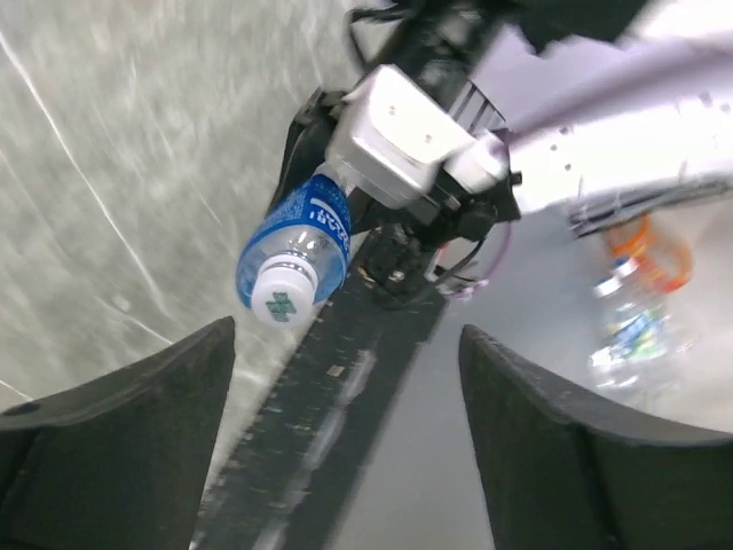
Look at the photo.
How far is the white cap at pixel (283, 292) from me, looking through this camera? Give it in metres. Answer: 0.212 m
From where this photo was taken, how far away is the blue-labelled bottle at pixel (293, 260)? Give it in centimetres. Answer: 22.5 cm
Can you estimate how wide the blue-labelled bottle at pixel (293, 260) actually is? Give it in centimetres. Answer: 5.7 cm
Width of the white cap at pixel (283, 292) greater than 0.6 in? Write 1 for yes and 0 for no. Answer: 1
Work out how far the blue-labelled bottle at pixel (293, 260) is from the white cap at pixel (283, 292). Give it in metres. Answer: 0.021 m
